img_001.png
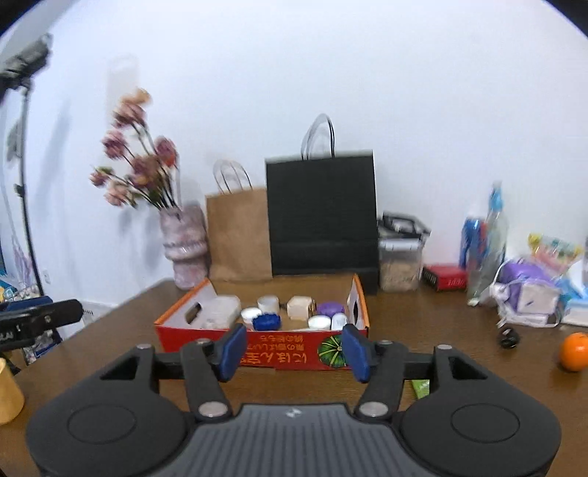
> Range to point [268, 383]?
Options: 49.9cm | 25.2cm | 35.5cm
35.5cm
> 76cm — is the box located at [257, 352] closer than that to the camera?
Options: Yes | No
Yes
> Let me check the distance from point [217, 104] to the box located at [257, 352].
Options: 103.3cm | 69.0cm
69.0cm
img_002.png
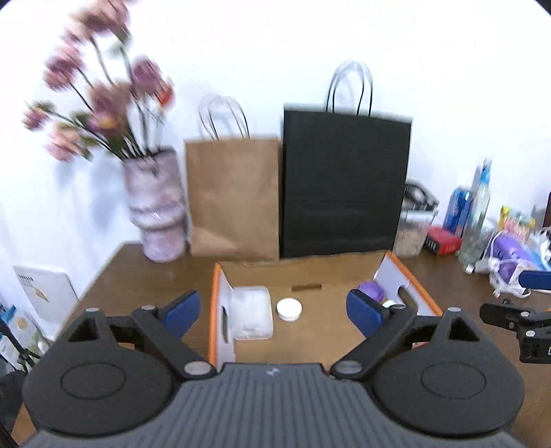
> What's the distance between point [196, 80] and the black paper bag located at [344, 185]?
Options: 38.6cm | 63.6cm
38.6cm
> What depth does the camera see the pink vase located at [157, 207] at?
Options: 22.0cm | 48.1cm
48.1cm
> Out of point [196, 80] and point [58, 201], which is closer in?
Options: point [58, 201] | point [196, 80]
point [196, 80]
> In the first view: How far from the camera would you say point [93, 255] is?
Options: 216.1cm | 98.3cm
98.3cm
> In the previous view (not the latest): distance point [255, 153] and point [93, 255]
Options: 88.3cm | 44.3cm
88.3cm
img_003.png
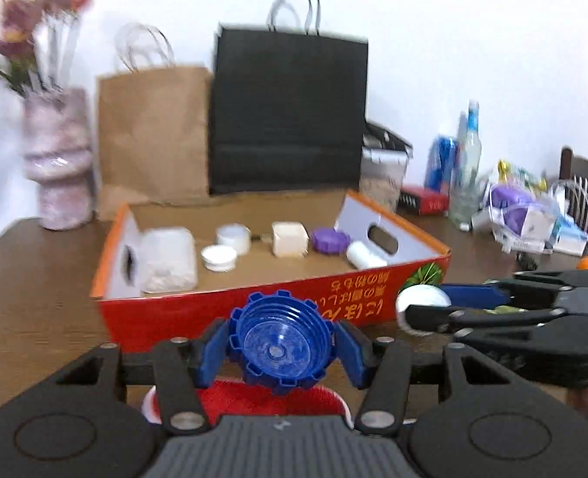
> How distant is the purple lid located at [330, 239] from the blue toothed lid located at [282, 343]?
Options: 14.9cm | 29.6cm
29.6cm
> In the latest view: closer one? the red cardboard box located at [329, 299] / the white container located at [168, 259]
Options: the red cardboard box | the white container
the red cardboard box
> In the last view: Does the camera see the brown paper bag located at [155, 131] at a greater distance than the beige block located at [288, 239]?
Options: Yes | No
Yes
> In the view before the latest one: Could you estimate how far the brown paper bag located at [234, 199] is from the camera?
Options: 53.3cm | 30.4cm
53.3cm
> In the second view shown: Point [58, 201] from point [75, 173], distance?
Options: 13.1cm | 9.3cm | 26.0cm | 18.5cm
13.1cm
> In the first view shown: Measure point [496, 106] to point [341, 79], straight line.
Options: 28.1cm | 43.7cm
43.7cm
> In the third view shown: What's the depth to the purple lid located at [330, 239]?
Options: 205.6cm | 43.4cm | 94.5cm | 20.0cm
43.4cm
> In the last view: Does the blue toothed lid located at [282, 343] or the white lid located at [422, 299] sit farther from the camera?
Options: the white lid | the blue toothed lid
the white lid
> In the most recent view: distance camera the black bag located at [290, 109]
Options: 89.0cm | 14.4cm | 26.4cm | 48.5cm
48.5cm
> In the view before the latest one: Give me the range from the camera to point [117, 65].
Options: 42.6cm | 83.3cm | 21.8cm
42.6cm
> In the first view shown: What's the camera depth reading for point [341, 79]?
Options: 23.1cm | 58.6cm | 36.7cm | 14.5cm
58.6cm
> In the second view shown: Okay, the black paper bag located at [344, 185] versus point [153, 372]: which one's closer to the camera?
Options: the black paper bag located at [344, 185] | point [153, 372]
point [153, 372]
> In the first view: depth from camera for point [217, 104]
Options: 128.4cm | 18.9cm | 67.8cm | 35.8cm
67.8cm
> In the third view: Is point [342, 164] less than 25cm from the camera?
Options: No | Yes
No
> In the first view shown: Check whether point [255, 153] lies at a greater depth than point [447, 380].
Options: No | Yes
Yes
